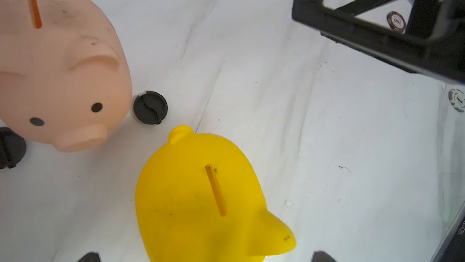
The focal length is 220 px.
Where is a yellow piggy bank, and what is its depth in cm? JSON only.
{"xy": [211, 231], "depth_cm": 12.7}
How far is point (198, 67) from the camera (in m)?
0.27
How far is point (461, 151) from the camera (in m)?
0.35
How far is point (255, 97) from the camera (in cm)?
27.9
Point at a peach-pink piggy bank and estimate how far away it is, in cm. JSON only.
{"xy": [46, 62], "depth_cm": 13.0}
